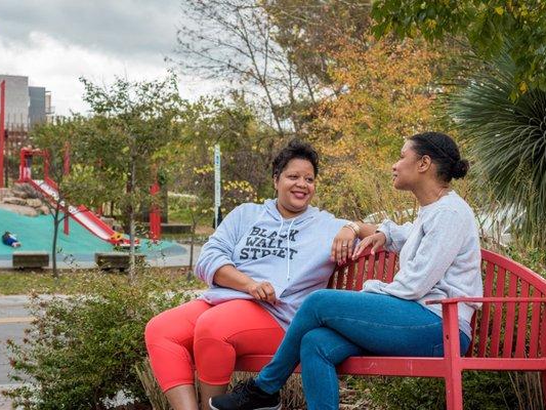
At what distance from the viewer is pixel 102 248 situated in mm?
30636

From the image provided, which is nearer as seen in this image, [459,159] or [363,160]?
[459,159]

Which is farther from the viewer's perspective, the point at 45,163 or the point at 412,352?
the point at 45,163

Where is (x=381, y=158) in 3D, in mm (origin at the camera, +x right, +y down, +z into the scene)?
(2245, -964, 21701)

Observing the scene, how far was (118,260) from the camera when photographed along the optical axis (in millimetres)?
22513

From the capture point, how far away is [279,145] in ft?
98.1

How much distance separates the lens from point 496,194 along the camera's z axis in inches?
431

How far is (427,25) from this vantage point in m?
8.04

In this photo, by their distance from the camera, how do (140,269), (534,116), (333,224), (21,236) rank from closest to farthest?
(333,224) → (140,269) → (534,116) → (21,236)

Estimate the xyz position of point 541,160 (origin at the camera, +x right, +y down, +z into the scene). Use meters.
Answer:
(3.03, -0.50, 11.83)

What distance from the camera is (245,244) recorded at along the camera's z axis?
4.97 m

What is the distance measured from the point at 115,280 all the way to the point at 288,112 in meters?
23.5

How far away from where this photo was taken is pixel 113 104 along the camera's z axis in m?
21.6

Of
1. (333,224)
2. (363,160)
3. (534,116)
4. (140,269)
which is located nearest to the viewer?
(333,224)

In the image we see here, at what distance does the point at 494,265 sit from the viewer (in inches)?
186

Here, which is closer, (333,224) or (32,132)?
(333,224)

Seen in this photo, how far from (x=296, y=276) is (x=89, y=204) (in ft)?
62.7

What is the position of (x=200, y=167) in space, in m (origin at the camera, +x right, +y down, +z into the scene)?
(-2.10, -1.08, 30.38)

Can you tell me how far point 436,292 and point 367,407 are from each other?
1.36 meters

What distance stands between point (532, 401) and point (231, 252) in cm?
154

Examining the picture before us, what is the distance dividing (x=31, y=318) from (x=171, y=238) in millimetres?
24278

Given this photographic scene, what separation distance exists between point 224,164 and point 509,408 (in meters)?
25.8

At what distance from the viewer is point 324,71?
28.7 meters
